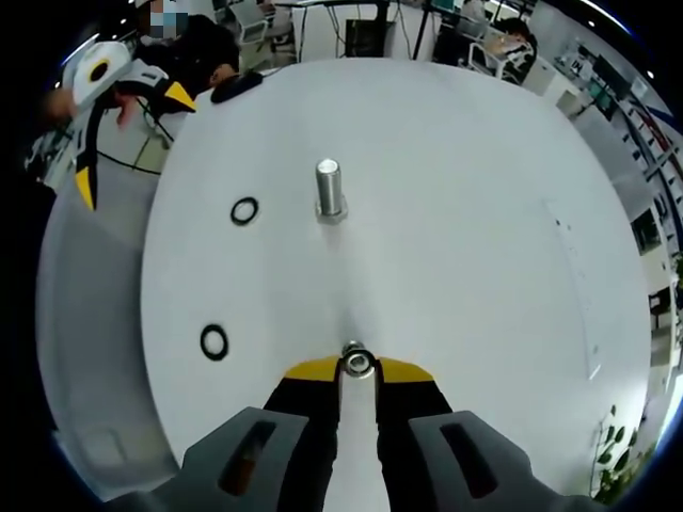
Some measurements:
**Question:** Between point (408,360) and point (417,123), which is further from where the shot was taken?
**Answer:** Point (417,123).

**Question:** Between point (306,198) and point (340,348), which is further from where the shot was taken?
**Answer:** Point (306,198).

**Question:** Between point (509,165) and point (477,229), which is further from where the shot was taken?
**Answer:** Point (509,165).

